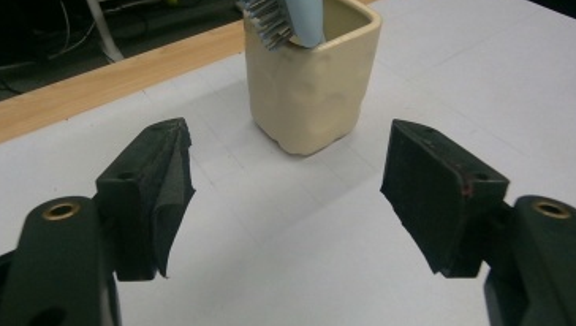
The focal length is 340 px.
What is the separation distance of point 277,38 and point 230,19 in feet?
5.755

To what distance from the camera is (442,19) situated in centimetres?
46.5

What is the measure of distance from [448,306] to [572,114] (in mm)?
258

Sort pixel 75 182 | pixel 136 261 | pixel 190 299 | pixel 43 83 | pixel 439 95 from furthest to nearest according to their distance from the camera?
pixel 43 83 → pixel 439 95 → pixel 75 182 → pixel 190 299 → pixel 136 261

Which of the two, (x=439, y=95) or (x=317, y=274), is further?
(x=439, y=95)

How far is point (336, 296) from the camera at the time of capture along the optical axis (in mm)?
226

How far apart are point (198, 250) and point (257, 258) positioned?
4.2cm

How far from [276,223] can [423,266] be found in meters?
0.107

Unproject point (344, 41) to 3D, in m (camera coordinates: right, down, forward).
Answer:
(0.037, -0.079, 0.227)

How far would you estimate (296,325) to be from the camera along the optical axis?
0.213 meters

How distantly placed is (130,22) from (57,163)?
5.667 feet

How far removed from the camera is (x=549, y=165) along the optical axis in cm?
30.8

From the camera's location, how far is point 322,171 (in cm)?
29.2

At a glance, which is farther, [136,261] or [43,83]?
[43,83]

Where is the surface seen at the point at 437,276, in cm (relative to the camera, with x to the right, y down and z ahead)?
(10.2, 7.7, 23.8)

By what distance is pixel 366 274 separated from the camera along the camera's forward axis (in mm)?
236

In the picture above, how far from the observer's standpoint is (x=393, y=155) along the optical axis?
109 mm

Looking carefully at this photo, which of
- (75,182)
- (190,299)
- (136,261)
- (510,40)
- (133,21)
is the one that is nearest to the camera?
(136,261)

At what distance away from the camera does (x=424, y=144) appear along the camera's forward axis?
95 mm

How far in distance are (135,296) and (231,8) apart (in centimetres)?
191.1

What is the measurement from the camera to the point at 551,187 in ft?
0.957

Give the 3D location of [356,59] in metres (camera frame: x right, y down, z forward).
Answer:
(0.049, -0.073, 0.246)

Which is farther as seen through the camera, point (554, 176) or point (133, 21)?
point (133, 21)
